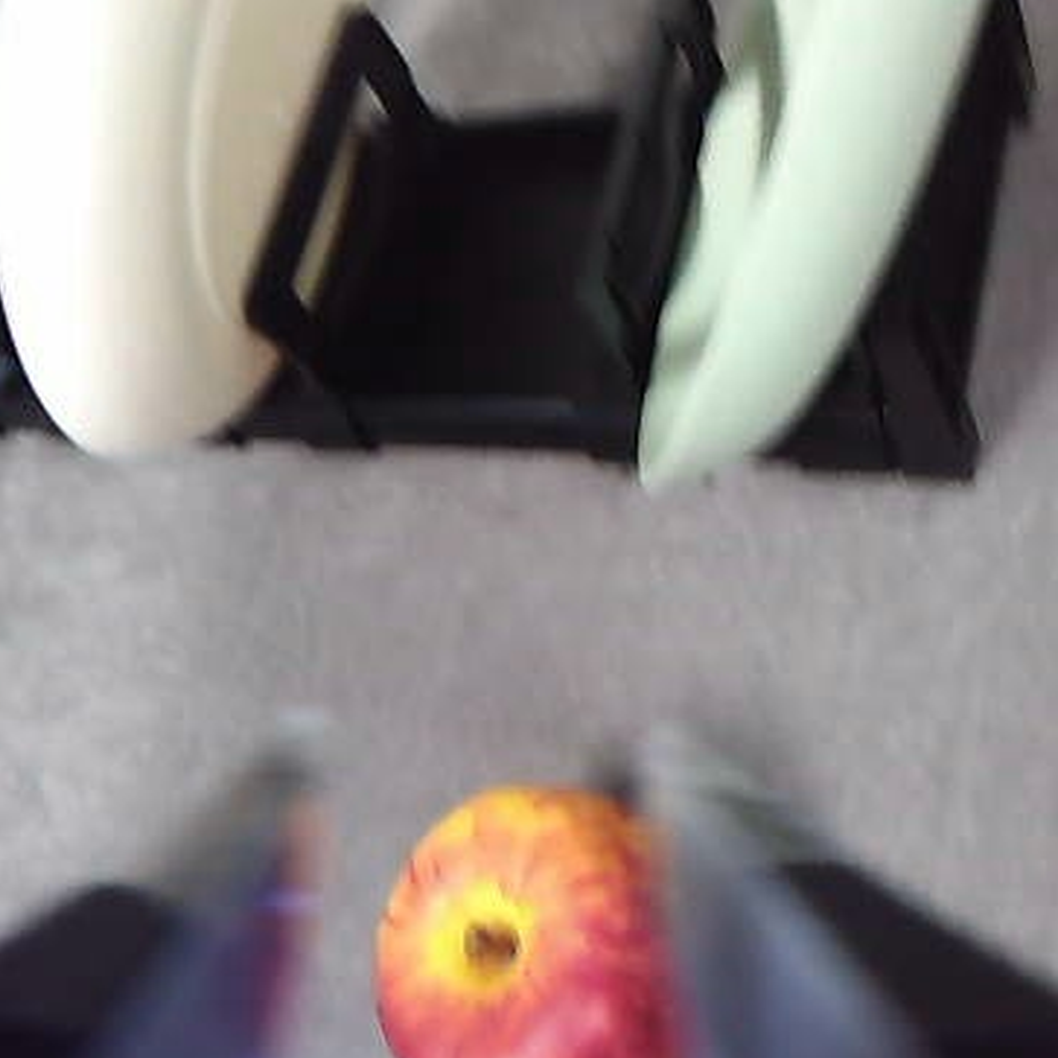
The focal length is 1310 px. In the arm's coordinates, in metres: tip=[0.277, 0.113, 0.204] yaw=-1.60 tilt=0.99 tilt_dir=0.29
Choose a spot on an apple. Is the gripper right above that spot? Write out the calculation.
Apple: pixel (529, 951)
Going straight down, the gripper lands at: (859, 1052)
Offset right in the image ≈ -0.050 m
Offset up in the image ≈ 0.013 m
Image right, in the arm's axes = (cos(yaw), sin(yaw)) = (cos(-1.60), sin(-1.60)) = (-0.029, -1.000)
Image up, in the arm's axes = (-sin(yaw), cos(yaw)) = (1.000, -0.029)
Move = offset right × image right + offset up × image up = -0.050 × (-0.029, -1.000) + 0.013 × (1.000, -0.029) = (0.014, 0.050) m
New position = tip + move = (0.277, 0.113) + (0.014, 0.050) = (0.291, 0.163) m
Length of the move = √(0.014² + 0.050²) = 0.052 m
Lined up (within 0.02 m)? 0.052 ≥ 0.02, so no
